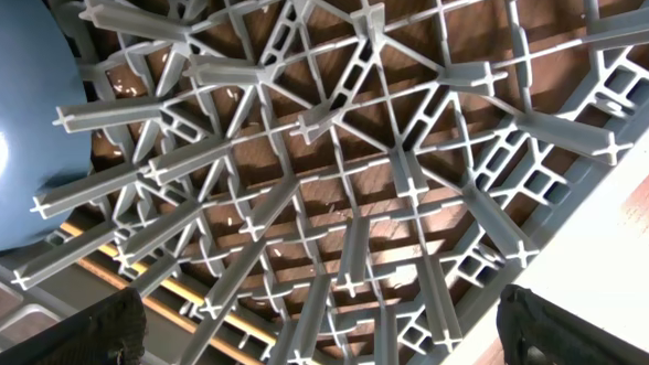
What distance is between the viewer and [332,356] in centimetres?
28.6

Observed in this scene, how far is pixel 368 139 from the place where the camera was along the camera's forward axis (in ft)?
0.741

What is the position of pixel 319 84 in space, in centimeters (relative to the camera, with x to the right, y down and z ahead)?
(-0.3, -6.1, 22.3)

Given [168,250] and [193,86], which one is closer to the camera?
[193,86]

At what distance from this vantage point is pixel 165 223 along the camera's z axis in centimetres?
23.5

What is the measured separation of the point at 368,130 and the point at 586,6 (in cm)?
13.1

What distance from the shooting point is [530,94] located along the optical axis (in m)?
0.215

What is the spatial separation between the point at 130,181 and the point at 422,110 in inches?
8.00

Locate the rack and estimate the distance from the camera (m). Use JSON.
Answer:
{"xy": [350, 255], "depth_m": 0.214}

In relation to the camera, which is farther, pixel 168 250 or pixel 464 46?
pixel 168 250

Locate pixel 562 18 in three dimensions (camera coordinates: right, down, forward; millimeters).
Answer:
(133, -92, 204)

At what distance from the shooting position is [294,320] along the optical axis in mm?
278

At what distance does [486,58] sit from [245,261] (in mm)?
192

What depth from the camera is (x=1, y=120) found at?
0.172m

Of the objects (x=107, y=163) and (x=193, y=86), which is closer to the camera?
(x=193, y=86)

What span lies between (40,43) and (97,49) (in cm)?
6.3

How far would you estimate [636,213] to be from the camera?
0.225 metres

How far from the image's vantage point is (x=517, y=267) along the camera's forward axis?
22.9 centimetres
